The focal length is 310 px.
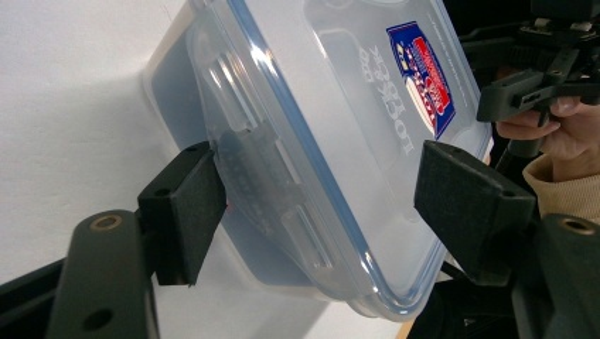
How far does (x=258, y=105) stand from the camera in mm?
77

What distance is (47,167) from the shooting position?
0.308ft

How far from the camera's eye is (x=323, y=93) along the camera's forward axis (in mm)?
88

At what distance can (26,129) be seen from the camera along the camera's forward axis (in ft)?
0.30

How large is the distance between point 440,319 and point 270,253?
0.41m

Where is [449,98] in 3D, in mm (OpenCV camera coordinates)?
(79, -38, 161)

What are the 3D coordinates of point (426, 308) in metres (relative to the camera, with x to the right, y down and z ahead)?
(0.170, 0.187, 0.410)

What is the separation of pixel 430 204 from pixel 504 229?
25mm

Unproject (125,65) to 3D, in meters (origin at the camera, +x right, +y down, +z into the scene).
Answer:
(-0.068, -0.041, 0.119)

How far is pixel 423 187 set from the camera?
0.10 m

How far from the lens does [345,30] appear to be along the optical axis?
10.5cm

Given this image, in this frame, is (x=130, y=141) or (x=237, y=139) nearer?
(x=237, y=139)

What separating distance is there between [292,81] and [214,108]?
23 millimetres

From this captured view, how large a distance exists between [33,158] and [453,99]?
0.601 ft

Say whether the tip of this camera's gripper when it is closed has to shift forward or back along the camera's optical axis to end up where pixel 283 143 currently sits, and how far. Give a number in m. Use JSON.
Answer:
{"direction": "back", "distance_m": 0.030}

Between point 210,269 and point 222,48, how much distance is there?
8.4 cm

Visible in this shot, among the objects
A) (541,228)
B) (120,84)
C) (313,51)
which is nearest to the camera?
(541,228)

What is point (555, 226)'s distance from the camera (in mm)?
65

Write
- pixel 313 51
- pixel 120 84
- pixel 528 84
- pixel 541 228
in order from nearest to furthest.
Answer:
pixel 541 228 < pixel 313 51 < pixel 120 84 < pixel 528 84

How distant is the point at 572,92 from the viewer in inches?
7.44

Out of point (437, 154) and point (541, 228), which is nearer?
point (541, 228)

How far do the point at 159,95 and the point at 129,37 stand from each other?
0.099 feet

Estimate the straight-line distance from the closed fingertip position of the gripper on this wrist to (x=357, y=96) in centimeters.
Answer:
2.5

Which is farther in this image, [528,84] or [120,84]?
[528,84]

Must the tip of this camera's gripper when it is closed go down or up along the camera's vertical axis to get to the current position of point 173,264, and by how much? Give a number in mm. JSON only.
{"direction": "down", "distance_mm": 27}

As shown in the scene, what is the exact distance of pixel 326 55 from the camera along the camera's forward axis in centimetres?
9.4

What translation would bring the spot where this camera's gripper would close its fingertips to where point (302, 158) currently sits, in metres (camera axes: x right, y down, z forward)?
(-0.004, 0.002, -0.030)
